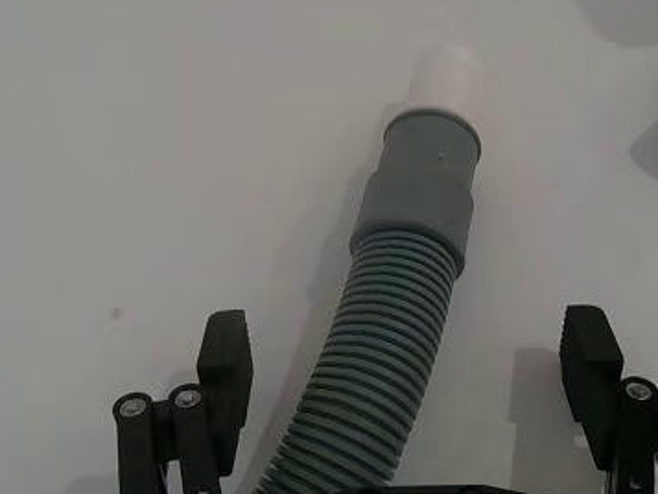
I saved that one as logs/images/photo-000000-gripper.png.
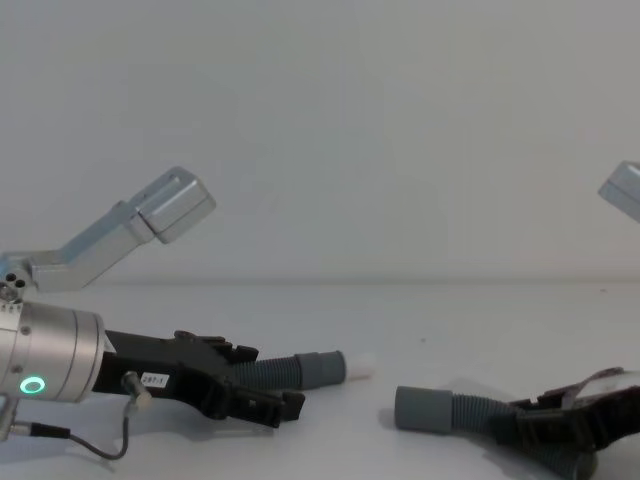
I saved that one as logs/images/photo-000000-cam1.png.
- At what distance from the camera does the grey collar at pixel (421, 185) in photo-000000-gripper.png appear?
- 15.2 centimetres.
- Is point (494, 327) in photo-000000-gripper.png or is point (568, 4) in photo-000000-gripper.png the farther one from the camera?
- Point (568, 4) in photo-000000-gripper.png.
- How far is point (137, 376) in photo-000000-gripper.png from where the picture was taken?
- 16.1 centimetres.
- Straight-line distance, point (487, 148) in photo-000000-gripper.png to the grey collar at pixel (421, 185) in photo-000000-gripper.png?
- 4.5 centimetres.
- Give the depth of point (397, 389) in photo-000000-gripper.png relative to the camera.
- 12.7 centimetres.
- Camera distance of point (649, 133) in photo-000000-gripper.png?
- 19.1 centimetres.
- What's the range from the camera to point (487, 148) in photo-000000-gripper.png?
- 18.8 centimetres.
